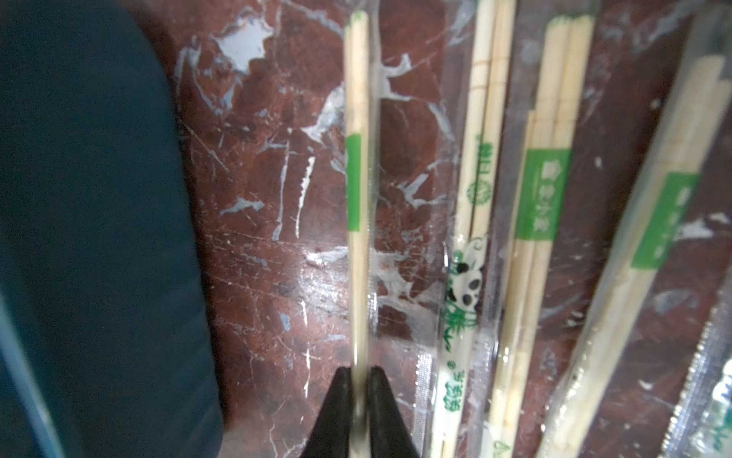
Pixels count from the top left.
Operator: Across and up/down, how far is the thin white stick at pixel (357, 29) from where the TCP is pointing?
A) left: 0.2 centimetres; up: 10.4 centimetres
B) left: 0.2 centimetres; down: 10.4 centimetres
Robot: A
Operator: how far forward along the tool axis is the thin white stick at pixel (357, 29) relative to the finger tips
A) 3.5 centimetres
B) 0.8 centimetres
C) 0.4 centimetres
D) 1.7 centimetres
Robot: A
